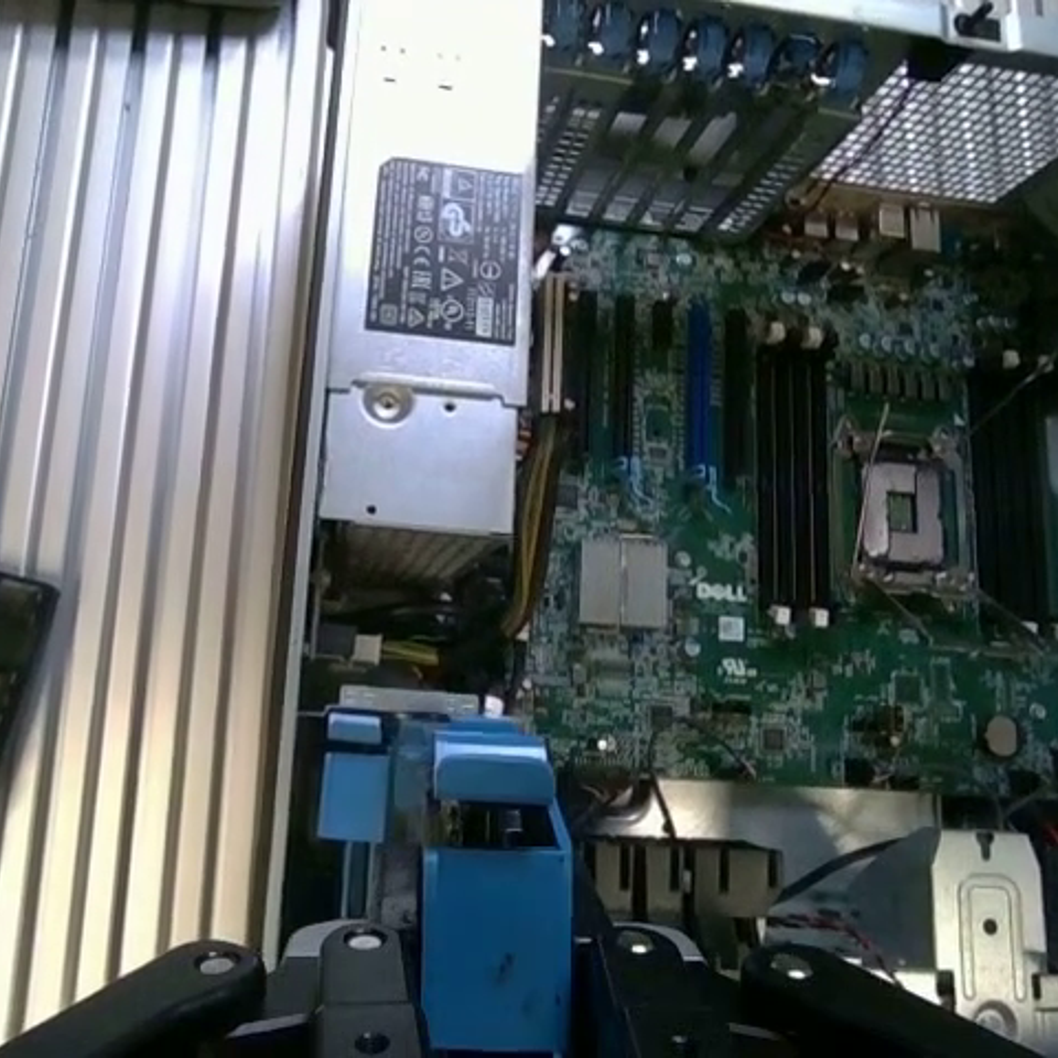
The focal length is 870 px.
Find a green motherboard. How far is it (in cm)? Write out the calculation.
Position in the image: (761, 644)
Opposite edges: (792, 784), (819, 249)
Span in pixels = √((819 - 792)² + (784 - 249)²) = 536 px
Real span ≈ 28.4 cm
Depth = focal length × real span / span in pixels = 870 × 28.4 / 536 = 46.1 cm
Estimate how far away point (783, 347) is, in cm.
45.9
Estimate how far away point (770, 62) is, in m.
0.36
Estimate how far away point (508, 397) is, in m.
0.28
